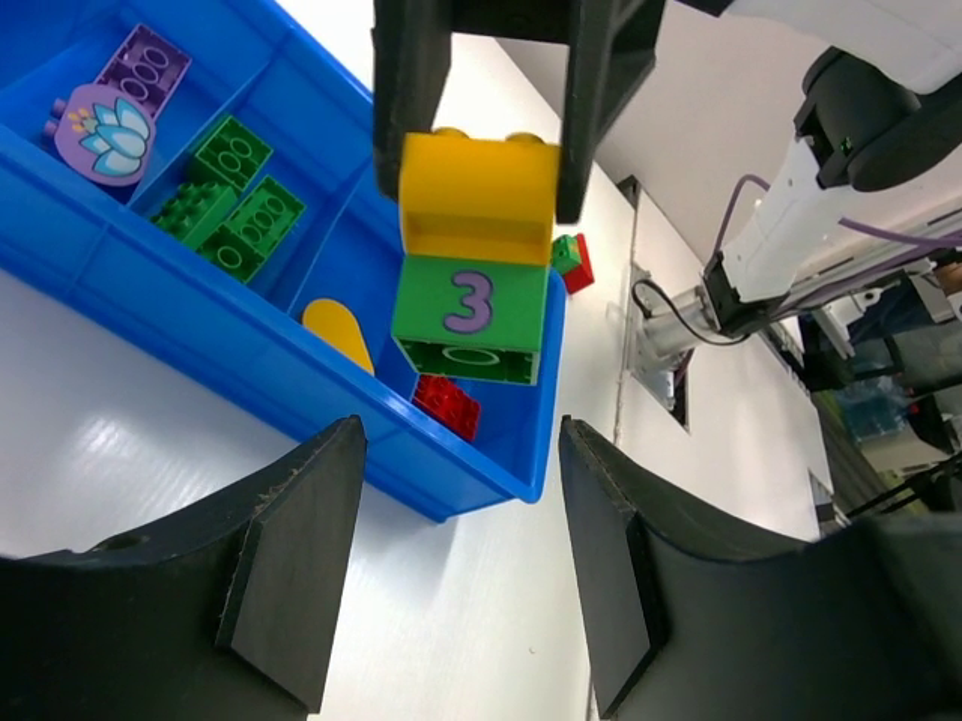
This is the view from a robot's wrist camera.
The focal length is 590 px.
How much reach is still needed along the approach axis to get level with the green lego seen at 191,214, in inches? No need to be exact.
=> 7 in
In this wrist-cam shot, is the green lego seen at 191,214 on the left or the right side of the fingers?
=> Left
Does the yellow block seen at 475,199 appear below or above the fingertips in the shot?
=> Above
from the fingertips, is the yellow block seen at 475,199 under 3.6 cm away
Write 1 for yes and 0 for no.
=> 0
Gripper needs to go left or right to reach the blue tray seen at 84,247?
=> Left
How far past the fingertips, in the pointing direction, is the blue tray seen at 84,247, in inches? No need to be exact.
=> 5 in
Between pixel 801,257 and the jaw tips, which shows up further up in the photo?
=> Pixel 801,257
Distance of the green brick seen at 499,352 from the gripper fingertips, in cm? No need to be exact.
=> 3 cm
